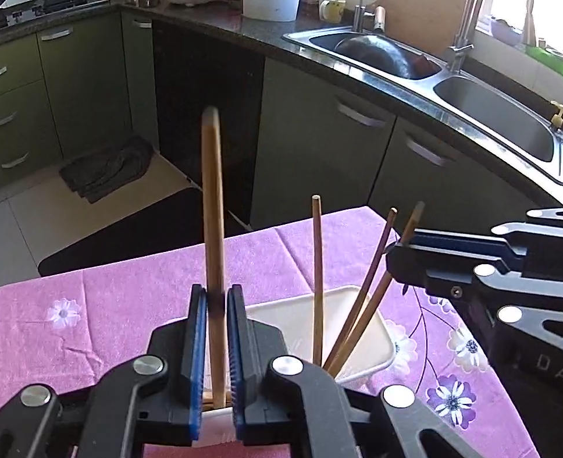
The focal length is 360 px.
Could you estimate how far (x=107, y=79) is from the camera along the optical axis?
1.410 metres

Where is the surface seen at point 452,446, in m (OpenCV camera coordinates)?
(0.037, 0.044, 0.058)

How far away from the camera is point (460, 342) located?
0.401 metres

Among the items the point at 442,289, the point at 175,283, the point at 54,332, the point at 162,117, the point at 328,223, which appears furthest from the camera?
the point at 162,117

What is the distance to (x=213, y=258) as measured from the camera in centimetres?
11.1

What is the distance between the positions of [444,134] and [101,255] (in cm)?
120.8

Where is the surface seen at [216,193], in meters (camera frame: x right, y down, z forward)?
(-0.020, -0.011, 0.107)

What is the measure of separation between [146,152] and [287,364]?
70.51 inches

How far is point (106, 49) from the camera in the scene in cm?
131.0

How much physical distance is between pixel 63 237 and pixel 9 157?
0.482 metres

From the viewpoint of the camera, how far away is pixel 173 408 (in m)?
0.069

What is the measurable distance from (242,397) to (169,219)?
141.6 cm

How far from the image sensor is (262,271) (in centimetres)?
43.9

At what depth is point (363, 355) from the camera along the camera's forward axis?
0.218 m

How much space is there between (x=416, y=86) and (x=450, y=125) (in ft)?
0.568

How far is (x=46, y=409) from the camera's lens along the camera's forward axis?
5.6 cm

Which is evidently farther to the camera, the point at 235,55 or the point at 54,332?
the point at 235,55

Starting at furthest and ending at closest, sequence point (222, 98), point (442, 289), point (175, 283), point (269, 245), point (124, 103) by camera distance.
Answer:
point (124, 103), point (222, 98), point (269, 245), point (175, 283), point (442, 289)

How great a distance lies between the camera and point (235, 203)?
4.466ft

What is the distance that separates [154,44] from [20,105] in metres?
0.641

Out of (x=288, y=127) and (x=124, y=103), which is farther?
(x=124, y=103)

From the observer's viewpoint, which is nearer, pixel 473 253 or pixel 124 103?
pixel 473 253

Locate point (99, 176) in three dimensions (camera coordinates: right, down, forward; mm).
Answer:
(-860, -250, 1531)
